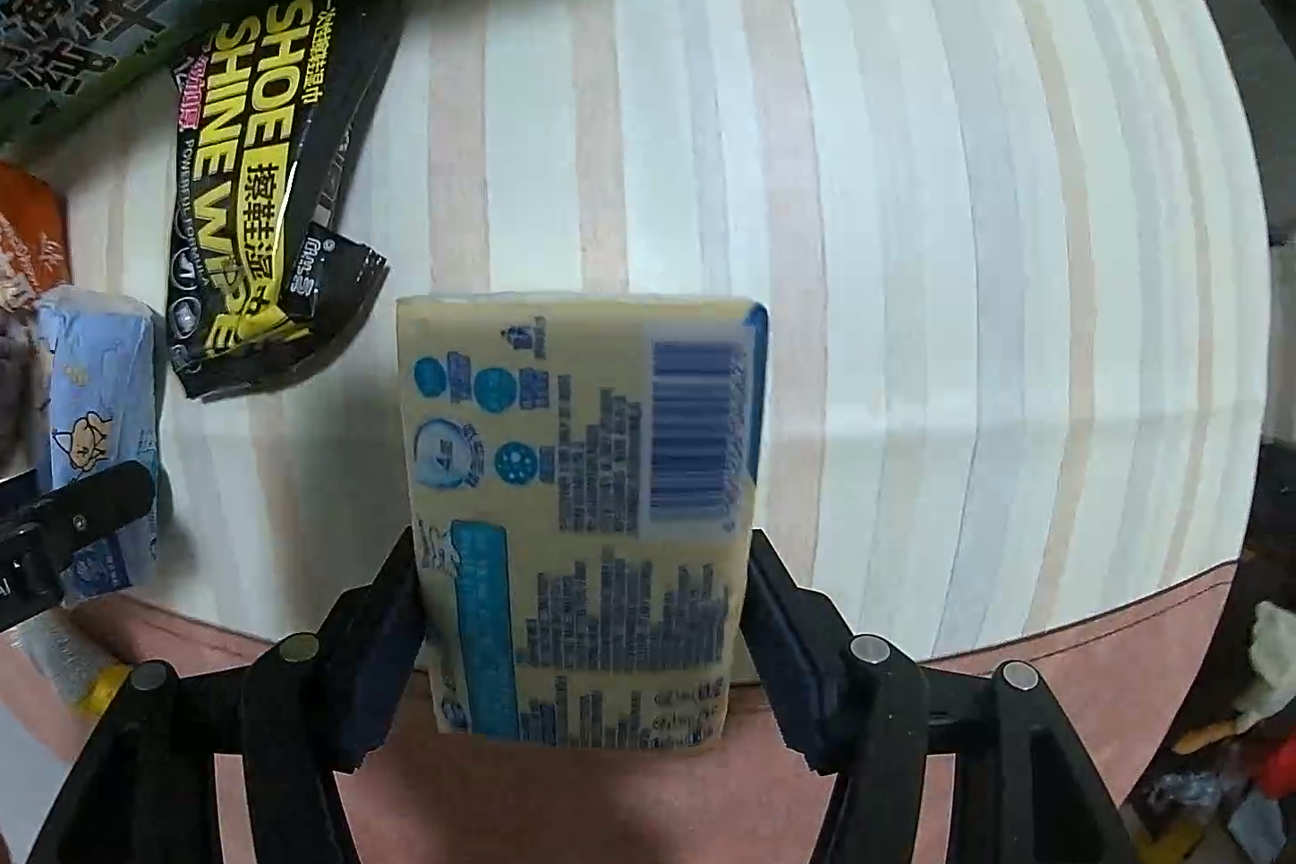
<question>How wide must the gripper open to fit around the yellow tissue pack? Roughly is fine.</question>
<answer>About 5 cm.</answer>
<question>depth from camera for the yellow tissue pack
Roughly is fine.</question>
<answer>The camera is 8 cm from the yellow tissue pack.</answer>
